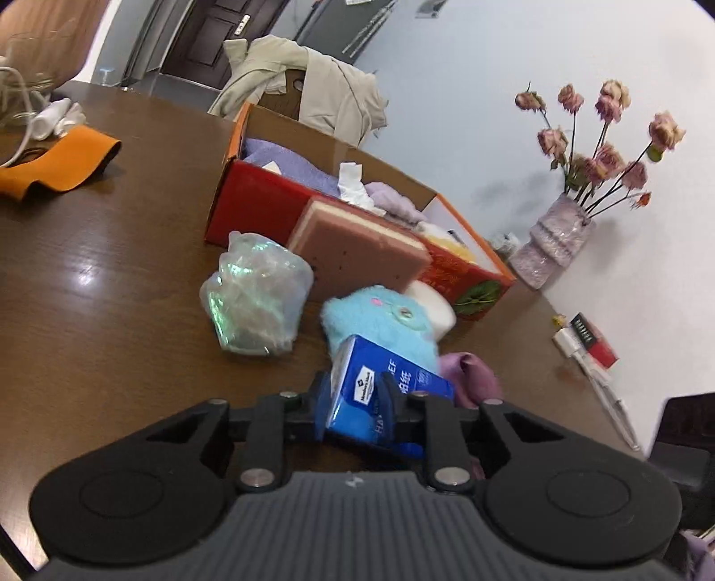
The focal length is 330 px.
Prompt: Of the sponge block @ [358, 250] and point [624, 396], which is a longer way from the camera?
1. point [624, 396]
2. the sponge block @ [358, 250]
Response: 1

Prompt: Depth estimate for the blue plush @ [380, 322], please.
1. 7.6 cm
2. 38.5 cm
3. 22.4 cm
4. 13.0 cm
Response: 3

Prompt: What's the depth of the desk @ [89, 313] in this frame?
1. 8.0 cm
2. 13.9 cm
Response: 2

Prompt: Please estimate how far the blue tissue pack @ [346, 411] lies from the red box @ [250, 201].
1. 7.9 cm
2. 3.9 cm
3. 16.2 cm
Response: 3

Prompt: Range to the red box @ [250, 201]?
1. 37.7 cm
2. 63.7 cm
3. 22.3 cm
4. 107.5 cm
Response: 3

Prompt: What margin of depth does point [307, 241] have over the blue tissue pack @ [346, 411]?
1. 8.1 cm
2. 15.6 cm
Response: 1

